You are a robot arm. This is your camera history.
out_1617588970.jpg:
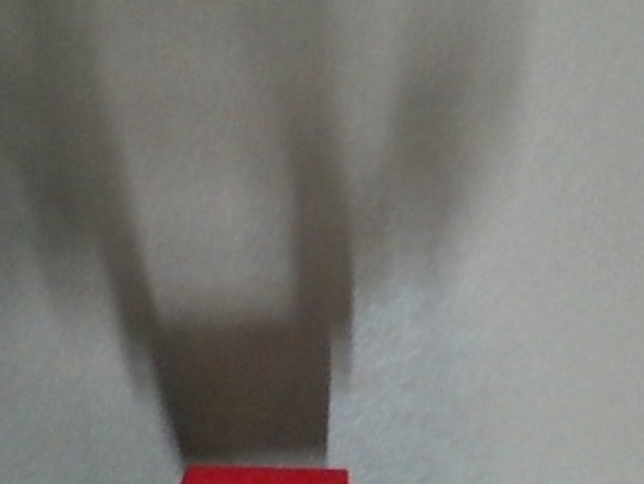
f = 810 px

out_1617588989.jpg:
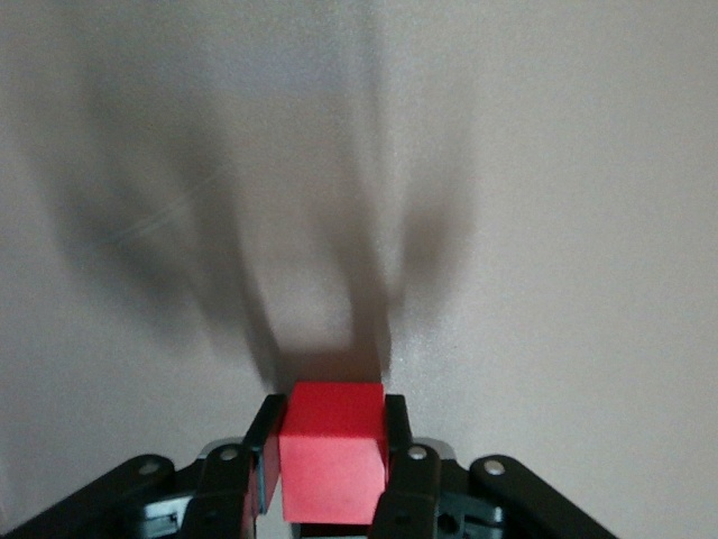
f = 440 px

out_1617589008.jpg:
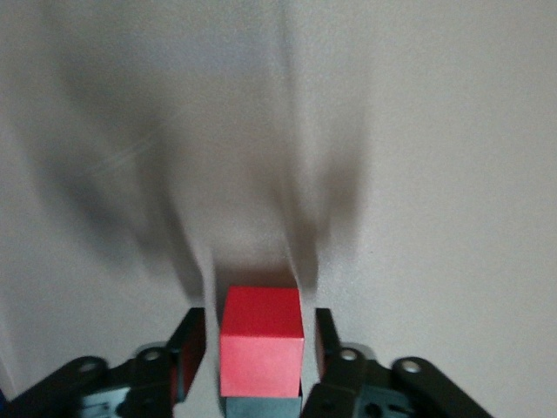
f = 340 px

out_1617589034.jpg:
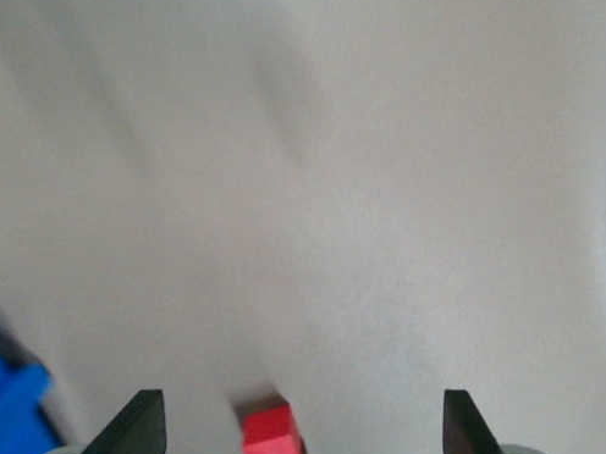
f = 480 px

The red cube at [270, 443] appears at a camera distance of 31 centimetres.
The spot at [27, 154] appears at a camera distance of 30 centimetres.
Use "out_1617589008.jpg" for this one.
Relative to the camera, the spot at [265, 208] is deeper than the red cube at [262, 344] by 2 centimetres.
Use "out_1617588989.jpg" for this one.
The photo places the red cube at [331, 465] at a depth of 13 centimetres.
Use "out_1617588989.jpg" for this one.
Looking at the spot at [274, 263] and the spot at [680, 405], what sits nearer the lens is the spot at [274, 263].
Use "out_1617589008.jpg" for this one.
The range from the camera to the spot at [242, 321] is 14 centimetres.
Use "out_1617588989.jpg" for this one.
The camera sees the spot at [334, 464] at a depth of 13 centimetres.
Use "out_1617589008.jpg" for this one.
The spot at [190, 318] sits 15 centimetres from the camera.
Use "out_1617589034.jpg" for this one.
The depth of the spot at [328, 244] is 32 centimetres.
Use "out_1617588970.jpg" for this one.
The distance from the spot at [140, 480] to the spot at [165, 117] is 9 centimetres.
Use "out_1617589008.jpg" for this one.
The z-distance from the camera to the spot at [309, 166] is 14 centimetres.
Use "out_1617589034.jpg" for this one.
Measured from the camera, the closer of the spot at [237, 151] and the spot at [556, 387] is the spot at [237, 151].
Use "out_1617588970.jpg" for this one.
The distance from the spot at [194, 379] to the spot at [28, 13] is 9 centimetres.
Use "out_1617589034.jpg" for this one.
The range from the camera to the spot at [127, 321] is 33 centimetres.
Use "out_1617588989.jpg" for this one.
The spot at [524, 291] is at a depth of 16 centimetres.
